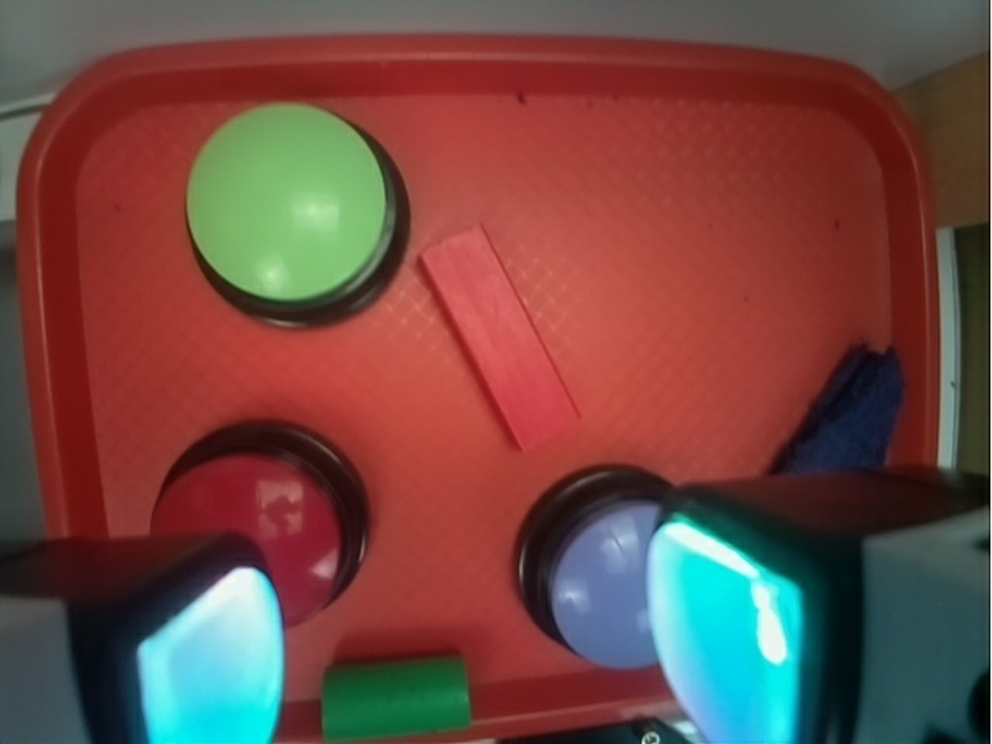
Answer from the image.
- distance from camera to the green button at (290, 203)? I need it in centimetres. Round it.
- 17 centimetres
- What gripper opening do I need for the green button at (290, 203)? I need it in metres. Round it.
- 0.07 metres
